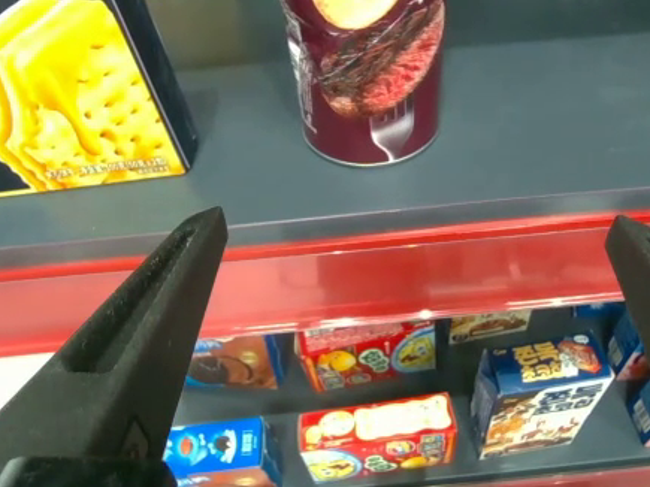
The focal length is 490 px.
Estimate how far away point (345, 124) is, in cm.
20.3
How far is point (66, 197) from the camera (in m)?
0.215
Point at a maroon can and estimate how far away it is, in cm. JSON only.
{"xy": [366, 26], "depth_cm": 17.1}
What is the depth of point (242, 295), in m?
0.201
